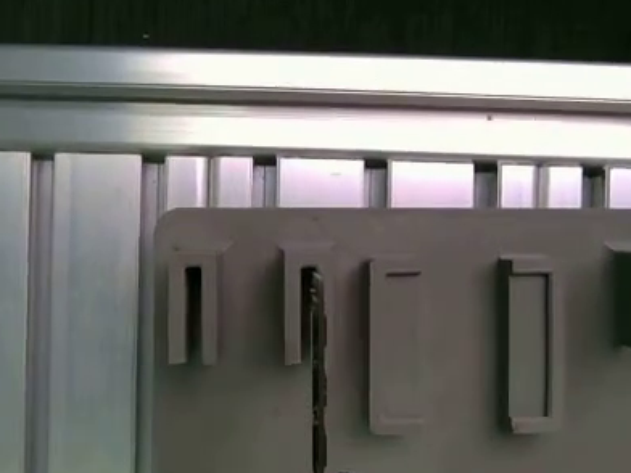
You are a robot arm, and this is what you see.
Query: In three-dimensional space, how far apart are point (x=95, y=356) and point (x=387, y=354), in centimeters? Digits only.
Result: 10.2
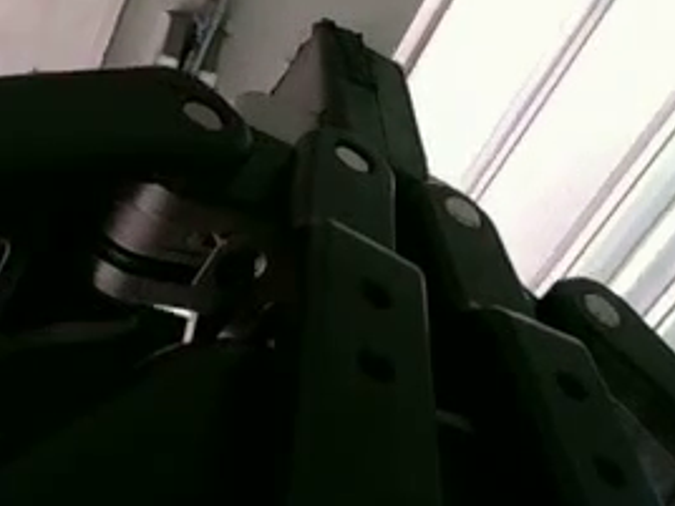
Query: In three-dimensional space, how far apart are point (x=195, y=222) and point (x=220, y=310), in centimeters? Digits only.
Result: 1.1
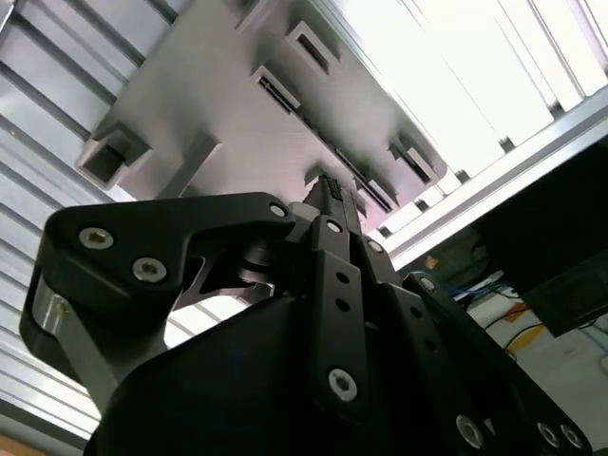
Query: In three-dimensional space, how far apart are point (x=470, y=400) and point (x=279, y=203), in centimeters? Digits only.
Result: 7.5
